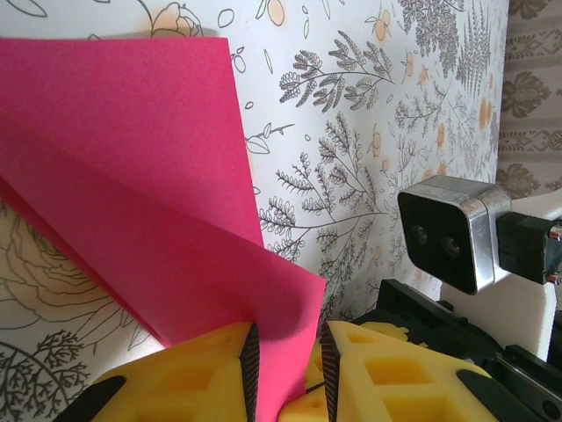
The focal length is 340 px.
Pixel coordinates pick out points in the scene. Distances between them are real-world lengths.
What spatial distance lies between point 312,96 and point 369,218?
0.283 ft

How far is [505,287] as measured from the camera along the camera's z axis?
0.469 feet

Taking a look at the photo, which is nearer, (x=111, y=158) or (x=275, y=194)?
(x=111, y=158)

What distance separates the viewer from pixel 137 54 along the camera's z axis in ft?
0.280

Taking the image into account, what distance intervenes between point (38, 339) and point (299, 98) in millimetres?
116

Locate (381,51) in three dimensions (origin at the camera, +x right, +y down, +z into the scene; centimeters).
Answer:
(5.5, -9.0, 19.1)

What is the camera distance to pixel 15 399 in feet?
0.244

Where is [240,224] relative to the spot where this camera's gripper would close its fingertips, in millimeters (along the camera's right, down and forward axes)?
(-17, -30, 27)

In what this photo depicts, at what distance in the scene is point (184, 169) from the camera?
100mm

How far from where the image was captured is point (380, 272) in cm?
22.4

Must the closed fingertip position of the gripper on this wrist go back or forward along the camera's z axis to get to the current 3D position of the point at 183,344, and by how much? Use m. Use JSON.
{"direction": "back", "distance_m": 0.018}

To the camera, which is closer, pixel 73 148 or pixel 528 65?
pixel 73 148

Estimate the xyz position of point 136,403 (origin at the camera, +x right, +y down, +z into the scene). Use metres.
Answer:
(-0.025, 0.032, 0.056)

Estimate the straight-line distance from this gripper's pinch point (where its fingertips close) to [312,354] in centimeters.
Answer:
6.3

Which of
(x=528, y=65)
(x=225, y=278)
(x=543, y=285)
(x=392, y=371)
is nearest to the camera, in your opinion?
(x=392, y=371)

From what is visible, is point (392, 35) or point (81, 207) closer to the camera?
point (81, 207)

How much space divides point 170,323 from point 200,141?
53 millimetres

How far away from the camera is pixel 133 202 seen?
0.076 meters

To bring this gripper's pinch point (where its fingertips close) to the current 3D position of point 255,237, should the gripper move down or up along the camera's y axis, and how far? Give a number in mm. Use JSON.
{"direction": "up", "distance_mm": 25}

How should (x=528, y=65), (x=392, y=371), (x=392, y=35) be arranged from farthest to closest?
(x=528, y=65), (x=392, y=35), (x=392, y=371)

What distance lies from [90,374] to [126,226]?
0.135 ft

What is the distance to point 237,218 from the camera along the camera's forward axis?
119 mm

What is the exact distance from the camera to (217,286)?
90 mm

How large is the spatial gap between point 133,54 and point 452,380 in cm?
10.0

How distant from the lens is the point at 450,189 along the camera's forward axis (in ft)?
0.461

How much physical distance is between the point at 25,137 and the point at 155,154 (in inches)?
1.18

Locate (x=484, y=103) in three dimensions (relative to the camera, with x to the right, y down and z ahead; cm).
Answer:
(24.9, -13.4, 42.1)
